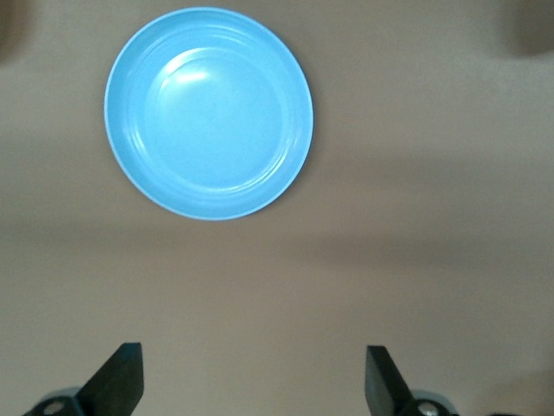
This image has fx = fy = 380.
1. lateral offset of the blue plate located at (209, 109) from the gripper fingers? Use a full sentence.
The TCP must translate sideways to align with the blue plate located at (209, 109), by 6.0 centimeters to the left.
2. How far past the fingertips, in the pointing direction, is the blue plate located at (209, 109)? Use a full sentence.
Measured along the approach axis, the fingertips are short of the blue plate located at (209, 109) by 23.1 centimeters.
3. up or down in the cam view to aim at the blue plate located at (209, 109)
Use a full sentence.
Pointing the TCP at the blue plate located at (209, 109) means moving it in the image up.
